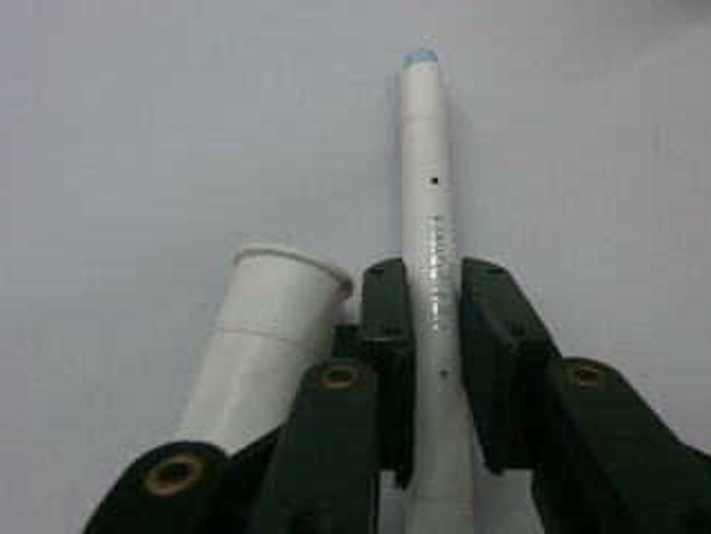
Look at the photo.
The white cap at (261, 334) has a depth from the camera of 9.4 cm.
From the viewpoint of this photo, the white pen at (425, 223) is 10.1 cm away.
Relative to the camera, pixel (132, 167) sits at a depth of 14.9 cm.
The distance from the camera to pixel (345, 394) is 6.2 cm.
With pixel (498, 239) set to zero depth, pixel (87, 81) sits at 4.5 cm.
The estimated depth of pixel (676, 216) from the camera is 12.3 cm.
Looking through the camera, pixel (205, 245) is about 13.3 cm away.
Pixel (427, 110) has a depth from the camera of 12.3 cm.
